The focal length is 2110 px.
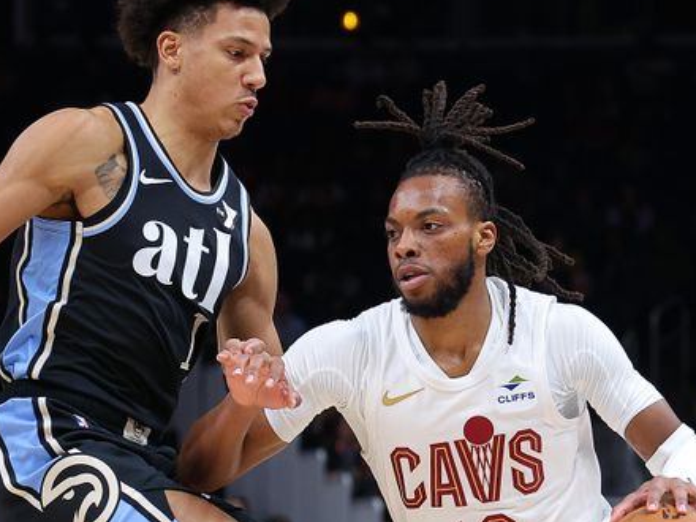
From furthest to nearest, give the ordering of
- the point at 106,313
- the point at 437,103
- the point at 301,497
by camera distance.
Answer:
the point at 301,497 → the point at 437,103 → the point at 106,313

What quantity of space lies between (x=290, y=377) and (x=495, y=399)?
647 mm

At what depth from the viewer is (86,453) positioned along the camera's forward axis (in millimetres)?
5619

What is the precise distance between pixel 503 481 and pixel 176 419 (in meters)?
12.7

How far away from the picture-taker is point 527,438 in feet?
20.9

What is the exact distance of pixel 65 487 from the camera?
5594 mm

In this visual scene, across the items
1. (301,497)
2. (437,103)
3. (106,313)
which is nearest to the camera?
(106,313)

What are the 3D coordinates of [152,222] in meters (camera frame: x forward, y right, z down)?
(5.83, -0.54, -0.11)

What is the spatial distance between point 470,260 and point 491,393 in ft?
1.34

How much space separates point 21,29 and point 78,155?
62.5 feet

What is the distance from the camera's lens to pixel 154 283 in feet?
19.1

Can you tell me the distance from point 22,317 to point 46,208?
318 mm

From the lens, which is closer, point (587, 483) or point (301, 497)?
point (587, 483)

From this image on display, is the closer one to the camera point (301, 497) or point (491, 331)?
point (491, 331)

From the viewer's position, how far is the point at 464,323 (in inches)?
255

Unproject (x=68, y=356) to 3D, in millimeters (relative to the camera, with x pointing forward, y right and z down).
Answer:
(5745, -762, 261)

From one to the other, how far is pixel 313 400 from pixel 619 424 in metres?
0.94

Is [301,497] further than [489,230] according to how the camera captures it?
Yes

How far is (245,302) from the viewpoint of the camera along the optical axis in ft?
20.5

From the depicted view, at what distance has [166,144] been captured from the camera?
599 centimetres

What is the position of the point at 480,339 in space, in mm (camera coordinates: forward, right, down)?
(6487, 406, 241)

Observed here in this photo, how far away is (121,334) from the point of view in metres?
5.77

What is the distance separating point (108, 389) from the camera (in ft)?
19.0
